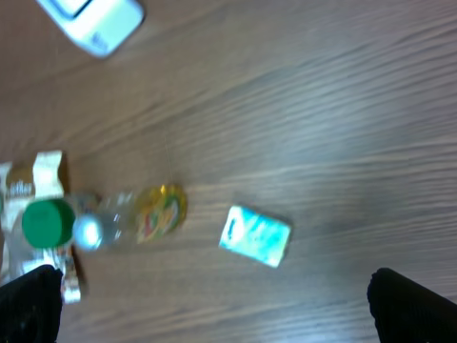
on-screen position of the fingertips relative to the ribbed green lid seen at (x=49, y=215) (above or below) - Below.
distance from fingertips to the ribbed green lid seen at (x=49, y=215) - 0.36 m.
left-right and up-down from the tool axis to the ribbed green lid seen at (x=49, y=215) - Left 0.22 m; down 0.14 m.
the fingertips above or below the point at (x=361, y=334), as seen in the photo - Above.
